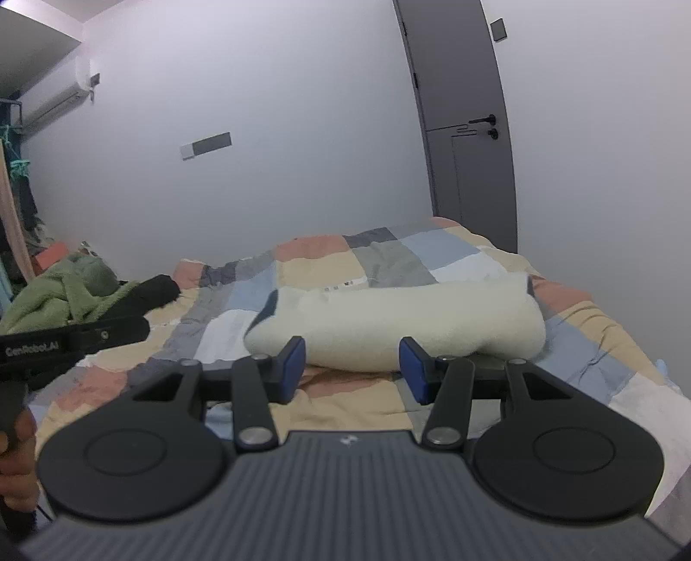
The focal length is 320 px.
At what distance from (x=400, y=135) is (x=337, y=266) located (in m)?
1.437

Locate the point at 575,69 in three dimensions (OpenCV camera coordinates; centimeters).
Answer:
(70.1, -60.8, 66.6)

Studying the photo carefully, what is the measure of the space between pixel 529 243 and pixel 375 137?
1.205 metres

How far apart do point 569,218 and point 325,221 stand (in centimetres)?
147.9

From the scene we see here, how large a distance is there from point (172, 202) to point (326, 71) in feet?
4.261

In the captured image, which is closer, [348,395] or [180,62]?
[348,395]

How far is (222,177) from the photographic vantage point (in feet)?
6.086

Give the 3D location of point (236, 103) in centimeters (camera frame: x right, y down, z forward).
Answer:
(-70.6, -100.6, 172.1)

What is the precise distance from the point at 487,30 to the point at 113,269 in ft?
8.682

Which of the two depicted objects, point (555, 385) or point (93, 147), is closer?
point (555, 385)

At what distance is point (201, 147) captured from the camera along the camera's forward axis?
1.766 meters

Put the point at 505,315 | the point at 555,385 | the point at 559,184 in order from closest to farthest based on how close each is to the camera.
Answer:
the point at 555,385 < the point at 505,315 < the point at 559,184

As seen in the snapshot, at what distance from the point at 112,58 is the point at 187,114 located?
82.7cm

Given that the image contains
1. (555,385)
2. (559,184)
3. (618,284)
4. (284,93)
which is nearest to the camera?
(555,385)

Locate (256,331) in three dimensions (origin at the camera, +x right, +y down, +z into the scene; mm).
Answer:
(-149, 106, 490)

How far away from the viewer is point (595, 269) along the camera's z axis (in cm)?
84.6

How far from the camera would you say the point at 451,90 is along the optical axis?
4.809ft

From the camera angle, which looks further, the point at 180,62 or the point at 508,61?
the point at 180,62

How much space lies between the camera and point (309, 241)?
1.033 m

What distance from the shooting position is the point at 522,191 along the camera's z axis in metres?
1.168

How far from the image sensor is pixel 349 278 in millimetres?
796

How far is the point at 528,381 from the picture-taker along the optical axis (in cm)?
7.7

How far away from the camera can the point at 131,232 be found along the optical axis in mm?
1816
